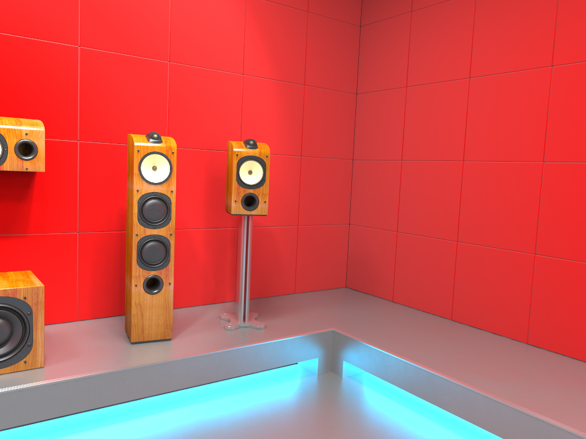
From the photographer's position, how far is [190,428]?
7.26ft

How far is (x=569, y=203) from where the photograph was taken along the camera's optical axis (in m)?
2.60

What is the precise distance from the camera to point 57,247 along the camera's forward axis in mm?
2737

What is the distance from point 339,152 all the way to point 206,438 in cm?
232

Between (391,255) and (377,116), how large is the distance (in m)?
1.02

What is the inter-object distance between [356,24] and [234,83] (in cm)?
116

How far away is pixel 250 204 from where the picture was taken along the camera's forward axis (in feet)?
9.88

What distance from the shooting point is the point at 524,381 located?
7.45ft

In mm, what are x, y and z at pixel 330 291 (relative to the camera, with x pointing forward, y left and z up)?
(3849, -284, -545)

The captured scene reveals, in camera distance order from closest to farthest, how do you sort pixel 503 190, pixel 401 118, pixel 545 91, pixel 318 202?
pixel 545 91
pixel 503 190
pixel 401 118
pixel 318 202

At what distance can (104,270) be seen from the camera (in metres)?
2.90

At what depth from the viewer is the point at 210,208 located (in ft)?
10.6

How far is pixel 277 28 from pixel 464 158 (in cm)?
149

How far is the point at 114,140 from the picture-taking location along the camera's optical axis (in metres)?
2.85

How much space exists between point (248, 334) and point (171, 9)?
1.92 metres

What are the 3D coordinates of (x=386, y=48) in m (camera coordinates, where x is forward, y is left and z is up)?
(3.61, -0.67, 1.22)

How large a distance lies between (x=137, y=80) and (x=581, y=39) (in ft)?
7.74

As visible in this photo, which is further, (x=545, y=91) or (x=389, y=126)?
(x=389, y=126)

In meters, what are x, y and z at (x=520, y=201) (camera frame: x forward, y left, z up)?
(2.82, -1.26, 0.10)

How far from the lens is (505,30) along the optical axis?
287cm

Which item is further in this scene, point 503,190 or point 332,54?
point 332,54

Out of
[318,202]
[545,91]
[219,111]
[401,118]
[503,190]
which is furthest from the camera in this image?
[318,202]
